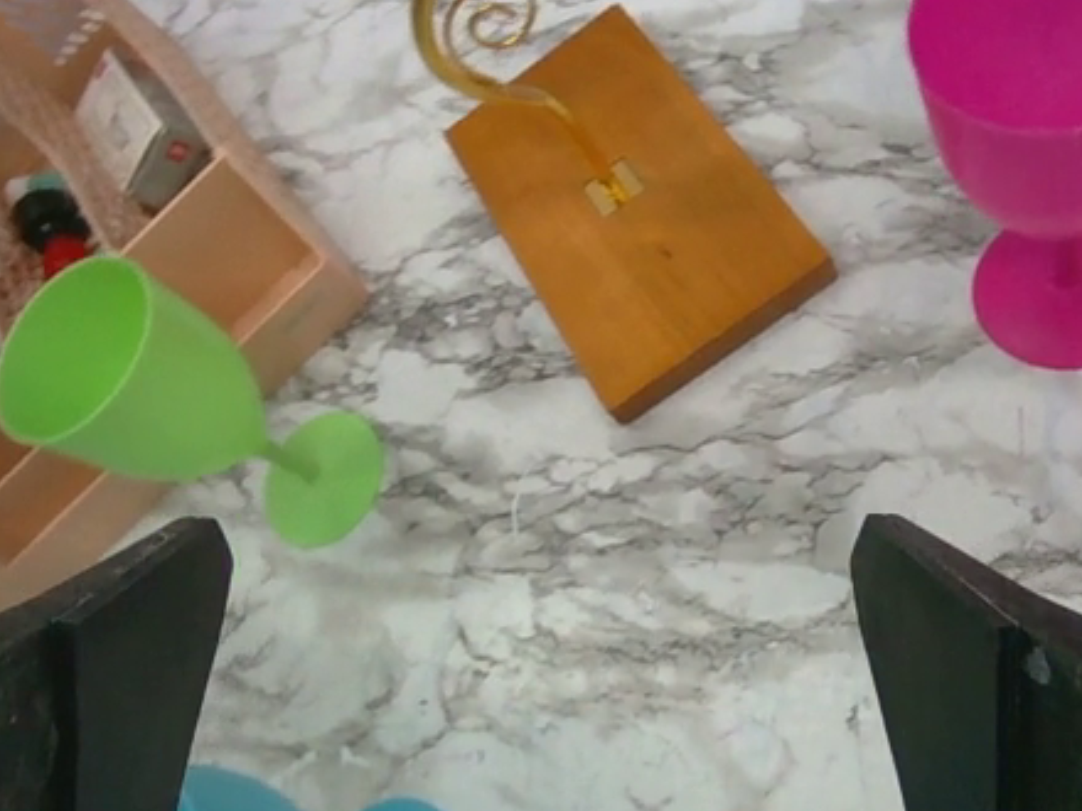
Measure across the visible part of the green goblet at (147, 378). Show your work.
Real size ≈ 18.3 cm
Edges: (13, 328), (384, 467)
Size in pixels = √((384 − 13)² + (467 − 328)²) = 396 px
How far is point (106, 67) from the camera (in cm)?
70.8
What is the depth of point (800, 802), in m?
0.403
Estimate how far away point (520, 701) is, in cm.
46.6
